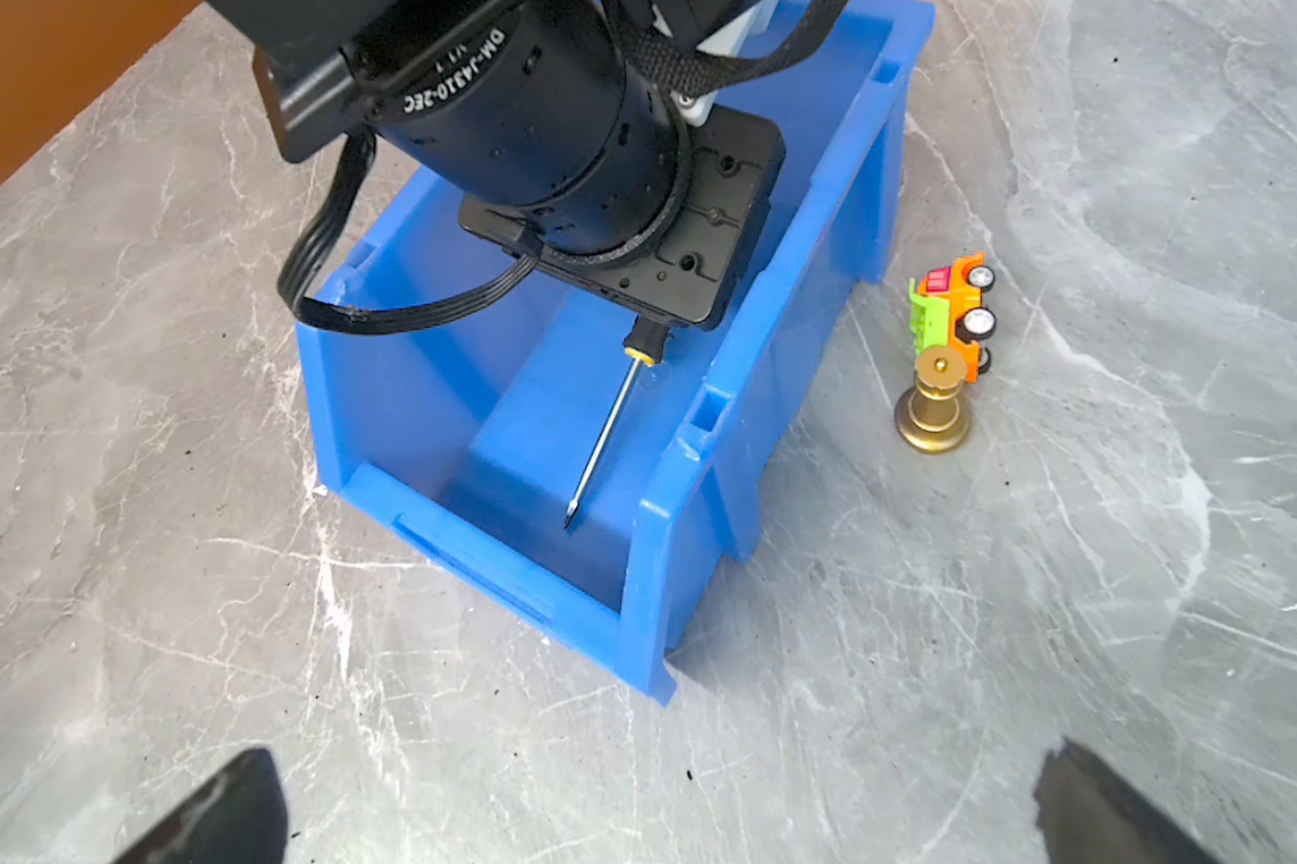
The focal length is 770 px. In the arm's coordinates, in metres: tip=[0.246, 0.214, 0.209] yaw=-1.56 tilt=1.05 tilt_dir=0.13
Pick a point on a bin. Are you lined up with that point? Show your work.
Bin: pixel (688, 471)
Spot straight below the gripper: (777, 839)
Gap right in the picture ≈ -0.009 m
Gap up in the picture ≈ 0.078 m
Picture right, in the arm's axes = (cos(yaw), sin(yaw)) = (cos(-1.56), sin(-1.56)) = (0.011, -1.000)
Picture up, in the arm's axes = (-sin(yaw), cos(yaw)) = (1.000, 0.011)
Move = gap right × picture right + gap up × picture up = -0.009 × (0.011, -1.000) + 0.078 × (1.000, 0.011) = (0.078, 0.010) m
Target = tip + move = (0.246, 0.214) + (0.078, 0.010) = (0.324, 0.224) m
Distance to move = √(0.078² + 0.010²) = 0.079 m
Lined up (within 0.02 m)? 0.079 ≥ 0.02, so no
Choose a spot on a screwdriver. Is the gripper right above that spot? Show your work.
Screwdriver: pixel (610, 428)
Spot straight below the gripper: (777, 839)
Gap right in the picture ≈ -0.061 m
Gap up in the picture ≈ 0.150 m
Picture right, in the arm's axes = (cos(yaw), sin(yaw)) = (cos(-1.56), sin(-1.56)) = (0.011, -1.000)
Picture up, in the arm's axes = (-sin(yaw), cos(yaw)) = (1.000, 0.011)
Move = gap right × picture right + gap up × picture up = -0.061 × (0.011, -1.000) + 0.150 × (1.000, 0.011) = (0.149, 0.063) m
Target = tip + move = (0.246, 0.214) + (0.149, 0.063) = (0.395, 0.277) m
Distance to move = √(0.149² + 0.063²) = 0.162 m
Lined up (within 0.02 m)? 0.162 ≥ 0.02, so no
